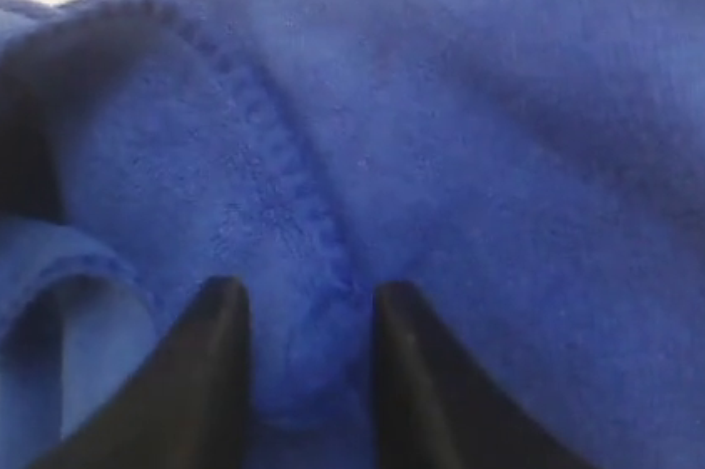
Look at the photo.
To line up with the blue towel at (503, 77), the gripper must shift right.
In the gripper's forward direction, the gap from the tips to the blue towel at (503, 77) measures 1.3 cm.
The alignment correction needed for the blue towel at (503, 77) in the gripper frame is 2.9 cm to the right and 3.6 cm up.
